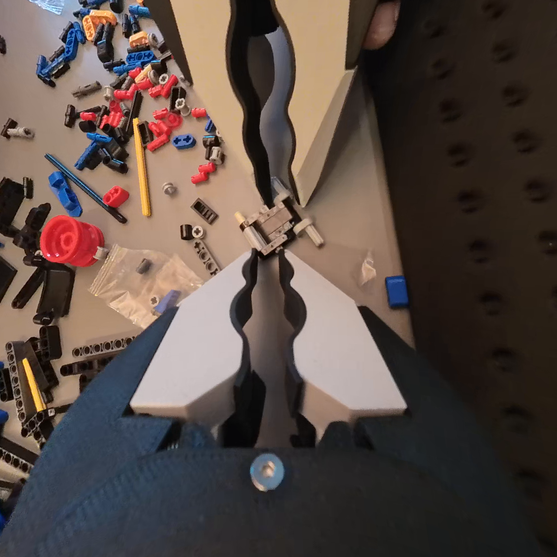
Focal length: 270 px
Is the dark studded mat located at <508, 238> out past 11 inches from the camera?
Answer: No
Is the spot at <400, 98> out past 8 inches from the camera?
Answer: No
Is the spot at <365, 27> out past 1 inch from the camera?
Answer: Yes
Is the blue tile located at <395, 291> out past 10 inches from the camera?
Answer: No
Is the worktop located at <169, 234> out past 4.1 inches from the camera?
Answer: Yes
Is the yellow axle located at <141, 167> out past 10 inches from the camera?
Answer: No
